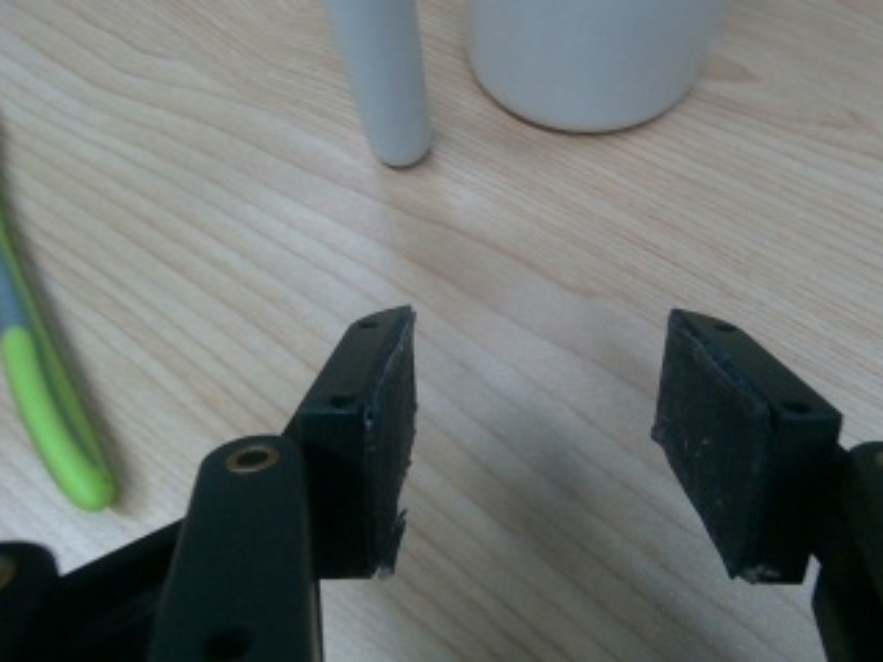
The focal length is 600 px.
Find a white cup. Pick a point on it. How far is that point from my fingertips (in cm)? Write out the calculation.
Where the fingertips would meet: at (526, 365), depth ≈ 11.2 cm
White cup: at (583, 62), depth ≈ 14.8 cm
Ahead = object depth − fingertip depth = 14.8 − 11.2 = 3.6 cm
Right of the fingertips ≈ 1.7 cm
Down from the fingertips ≈ -7.3 cm
Distance = √(ahead² + right² + down²) = √(3.6² + 1.7² + (-7.3)²) = 8.3 cm
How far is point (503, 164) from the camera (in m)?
0.169
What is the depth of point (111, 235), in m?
0.161
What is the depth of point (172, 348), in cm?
14.6
